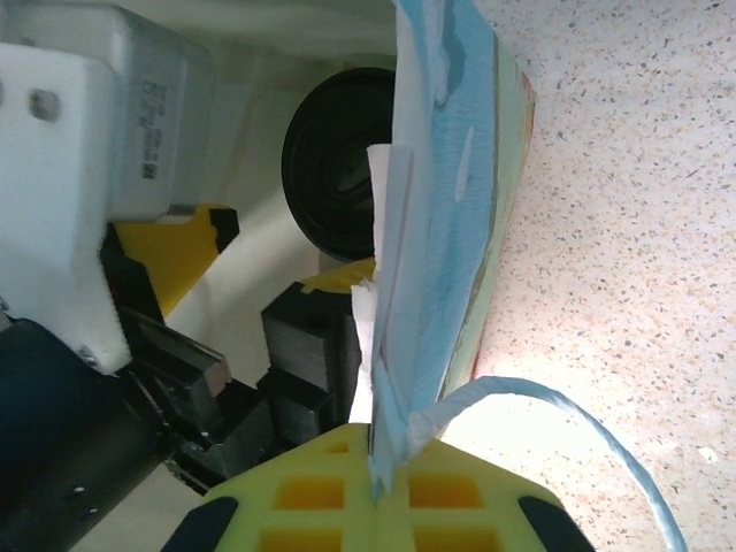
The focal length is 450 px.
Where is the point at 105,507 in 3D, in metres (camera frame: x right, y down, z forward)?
(-0.065, 0.056, 0.110)

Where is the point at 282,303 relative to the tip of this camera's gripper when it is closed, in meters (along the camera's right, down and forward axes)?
(-0.024, -0.029, 0.026)

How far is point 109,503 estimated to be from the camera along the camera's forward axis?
0.11 m

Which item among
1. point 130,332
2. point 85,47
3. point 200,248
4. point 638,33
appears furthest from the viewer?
point 638,33

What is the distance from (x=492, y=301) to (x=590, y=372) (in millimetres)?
80

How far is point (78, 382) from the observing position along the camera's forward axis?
0.337 feet

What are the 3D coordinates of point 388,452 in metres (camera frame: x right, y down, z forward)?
(0.003, 0.028, 0.073)

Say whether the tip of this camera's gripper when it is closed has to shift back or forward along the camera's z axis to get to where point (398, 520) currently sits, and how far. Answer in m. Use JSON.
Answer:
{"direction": "back", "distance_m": 0.035}

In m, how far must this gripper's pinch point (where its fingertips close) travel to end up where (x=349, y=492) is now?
0.03

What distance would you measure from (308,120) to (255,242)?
9.3 cm

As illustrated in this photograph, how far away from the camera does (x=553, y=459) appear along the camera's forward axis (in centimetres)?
32.3

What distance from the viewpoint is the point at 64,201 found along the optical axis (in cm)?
8.7

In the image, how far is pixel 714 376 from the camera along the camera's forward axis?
27.7cm

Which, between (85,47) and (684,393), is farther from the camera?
(684,393)

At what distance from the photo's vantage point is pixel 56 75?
81 millimetres

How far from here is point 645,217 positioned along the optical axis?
282 mm

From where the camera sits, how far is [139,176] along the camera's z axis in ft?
0.32

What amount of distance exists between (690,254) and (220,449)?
0.960 feet

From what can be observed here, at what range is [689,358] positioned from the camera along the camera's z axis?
281 millimetres

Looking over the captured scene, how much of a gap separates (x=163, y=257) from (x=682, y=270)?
295 millimetres

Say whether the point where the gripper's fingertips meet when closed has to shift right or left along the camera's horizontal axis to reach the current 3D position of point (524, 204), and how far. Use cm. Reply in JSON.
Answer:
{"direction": "right", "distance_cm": 10.6}

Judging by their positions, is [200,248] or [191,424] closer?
[191,424]

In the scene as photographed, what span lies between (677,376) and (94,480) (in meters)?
0.32

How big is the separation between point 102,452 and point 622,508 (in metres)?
0.34

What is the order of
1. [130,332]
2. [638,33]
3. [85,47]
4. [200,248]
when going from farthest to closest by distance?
[638,33] > [200,248] > [130,332] > [85,47]

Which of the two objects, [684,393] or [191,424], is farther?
[684,393]

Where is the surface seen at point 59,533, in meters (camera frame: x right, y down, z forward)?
(-0.069, 0.056, 0.099)
